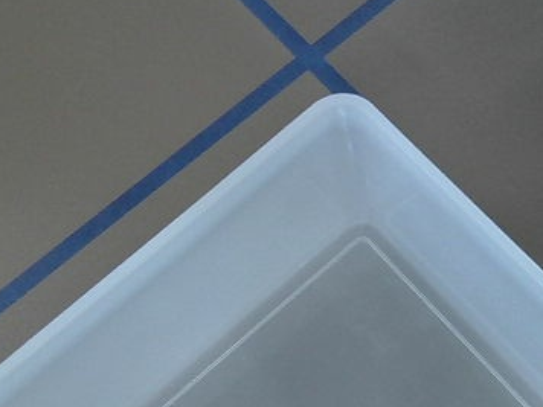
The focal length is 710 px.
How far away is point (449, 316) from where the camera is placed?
0.310 meters

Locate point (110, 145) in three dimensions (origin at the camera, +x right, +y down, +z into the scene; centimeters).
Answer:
(-8.2, -2.9, 37.6)

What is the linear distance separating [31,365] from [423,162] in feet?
0.480

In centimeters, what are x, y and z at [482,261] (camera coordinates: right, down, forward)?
(7.5, 2.0, 24.4)

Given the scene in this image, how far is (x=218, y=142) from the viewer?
366mm

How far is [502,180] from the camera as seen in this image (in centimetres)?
33.0

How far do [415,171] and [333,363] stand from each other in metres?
0.113

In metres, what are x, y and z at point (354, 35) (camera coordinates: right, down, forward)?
(0.044, -0.087, 0.373)

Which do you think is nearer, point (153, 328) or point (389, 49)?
point (153, 328)

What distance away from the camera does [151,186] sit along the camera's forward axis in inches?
14.31

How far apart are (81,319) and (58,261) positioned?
0.408 feet

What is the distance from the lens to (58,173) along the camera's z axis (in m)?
0.375

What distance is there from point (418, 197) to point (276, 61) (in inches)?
5.89

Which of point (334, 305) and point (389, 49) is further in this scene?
point (389, 49)

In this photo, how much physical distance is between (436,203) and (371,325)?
0.304 feet

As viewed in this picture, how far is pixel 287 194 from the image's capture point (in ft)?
0.894

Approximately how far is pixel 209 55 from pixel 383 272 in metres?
0.151

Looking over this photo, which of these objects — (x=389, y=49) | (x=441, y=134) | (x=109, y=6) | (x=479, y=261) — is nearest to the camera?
(x=479, y=261)

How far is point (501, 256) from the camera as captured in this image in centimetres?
22.5

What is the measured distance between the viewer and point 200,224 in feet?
0.805

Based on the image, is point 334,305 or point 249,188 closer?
point 249,188

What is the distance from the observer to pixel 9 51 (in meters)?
0.408

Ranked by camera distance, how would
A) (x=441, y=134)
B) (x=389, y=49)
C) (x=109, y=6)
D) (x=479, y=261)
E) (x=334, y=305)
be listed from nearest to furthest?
(x=479, y=261), (x=334, y=305), (x=441, y=134), (x=389, y=49), (x=109, y=6)
